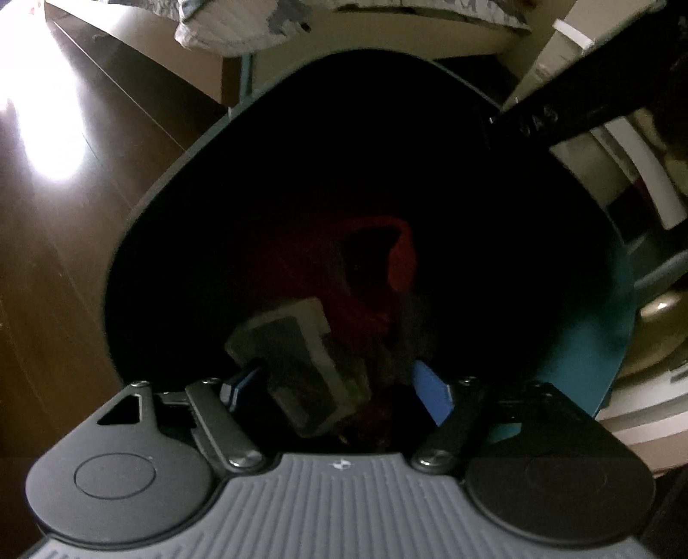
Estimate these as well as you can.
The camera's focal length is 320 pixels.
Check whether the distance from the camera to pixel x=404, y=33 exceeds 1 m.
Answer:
No
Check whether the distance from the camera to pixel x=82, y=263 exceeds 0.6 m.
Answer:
No
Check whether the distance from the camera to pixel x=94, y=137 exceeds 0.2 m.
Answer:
Yes
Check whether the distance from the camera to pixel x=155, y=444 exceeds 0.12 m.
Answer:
No
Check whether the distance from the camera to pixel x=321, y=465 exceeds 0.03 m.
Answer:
Yes
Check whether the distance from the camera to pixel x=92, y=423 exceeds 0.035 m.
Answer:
Yes
